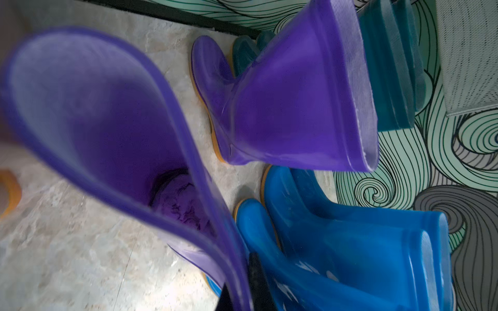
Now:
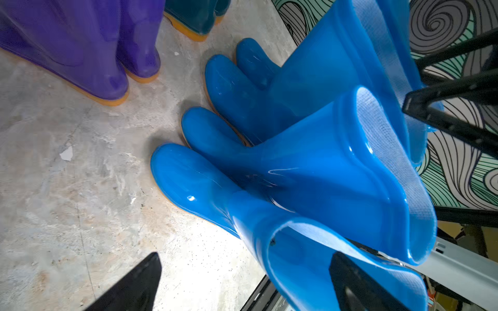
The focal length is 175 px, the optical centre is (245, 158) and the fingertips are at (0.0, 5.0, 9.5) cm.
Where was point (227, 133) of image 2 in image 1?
[270, 232]
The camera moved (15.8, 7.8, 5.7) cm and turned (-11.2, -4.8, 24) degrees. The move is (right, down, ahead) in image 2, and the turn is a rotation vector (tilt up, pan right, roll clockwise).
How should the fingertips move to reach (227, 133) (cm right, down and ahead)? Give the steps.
Same point in image 1: (270, 232)
Lens distortion: small
Corrected for the turn = (270, 232) rotated by (11.2, 4.8, -24) degrees = (303, 178)
Parallax in x = 303 − 227 = 76 px
Pixels from centre = 303 − 245 = 58 px
Depth = (focal length × move right − pixels from centre × move ahead) ÷ parallax = (175 × 15.8 − 58 × 5.7) ÷ 76 = (2765 − 330.6) ÷ 76 = 2434.4 ÷ 76 = 32.0 cm
Right of the camera ≈ -3.4 cm
Down from the camera ≈ -4.3 cm
From the fingertips = (right, down, depth) − fingertips = (-3.4, -4.3, 32.0) − (0.0, 5.0, 9.5) = (-3.4, -9.3, 22.5) cm
Is that point where the fingertips would close? no
